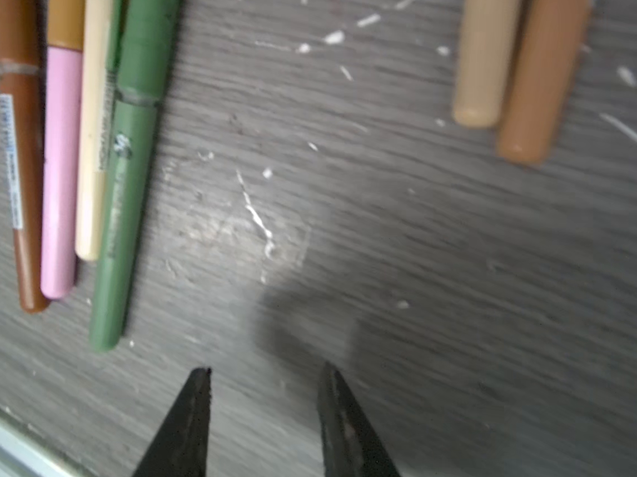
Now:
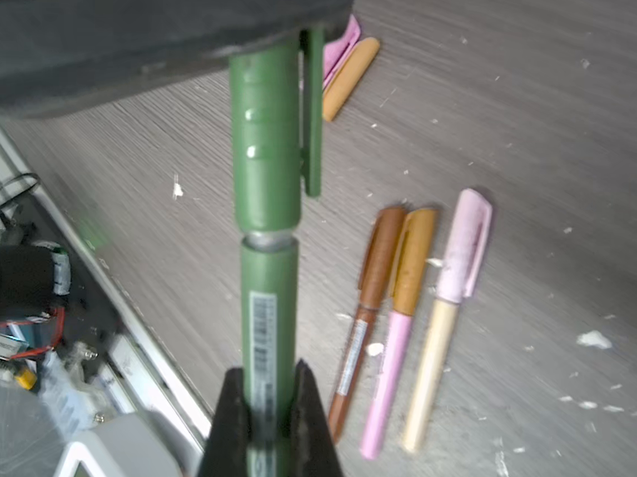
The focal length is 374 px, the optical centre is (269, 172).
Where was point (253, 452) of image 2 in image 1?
moved
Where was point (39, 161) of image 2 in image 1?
out of view
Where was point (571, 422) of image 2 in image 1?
[317, 84]
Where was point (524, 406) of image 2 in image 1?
[254, 100]
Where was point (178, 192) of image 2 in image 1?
out of view
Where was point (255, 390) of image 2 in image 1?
moved
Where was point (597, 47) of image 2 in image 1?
out of view
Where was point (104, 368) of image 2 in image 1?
out of view
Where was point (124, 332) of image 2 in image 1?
out of view
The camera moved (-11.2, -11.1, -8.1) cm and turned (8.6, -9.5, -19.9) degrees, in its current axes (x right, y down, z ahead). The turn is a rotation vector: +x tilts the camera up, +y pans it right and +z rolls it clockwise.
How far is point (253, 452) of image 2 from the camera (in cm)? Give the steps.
In image 1: it moved, so can't triangulate
Depth by eye ≈ 7.8 cm
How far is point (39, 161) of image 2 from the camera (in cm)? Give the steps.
In image 1: out of view, so can't triangulate
Depth by eye ≈ 42.3 cm
